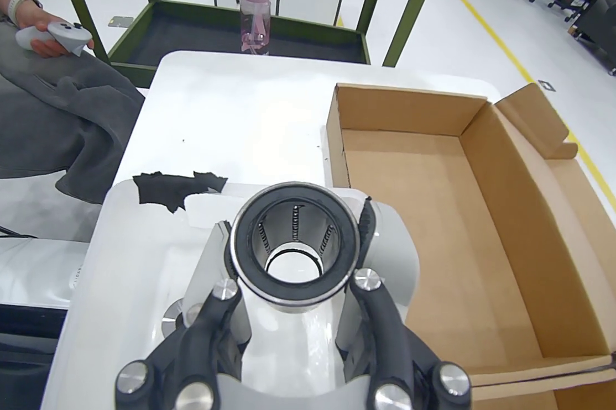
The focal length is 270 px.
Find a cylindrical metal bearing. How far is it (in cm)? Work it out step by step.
Pixel: (266, 215)
Endpoints: (230, 245), (359, 245)
Span in pixels = 359 - 230 = 129 px
Real span ≈ 5.1 cm
Distance from the camera = focal length * real span / span in pixels = 270 * 5.1 / 129 = 10.7 cm
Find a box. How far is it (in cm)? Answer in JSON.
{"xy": [532, 294], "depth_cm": 27.0}
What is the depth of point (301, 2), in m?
1.58
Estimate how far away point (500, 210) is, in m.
0.32
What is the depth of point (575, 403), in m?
0.22
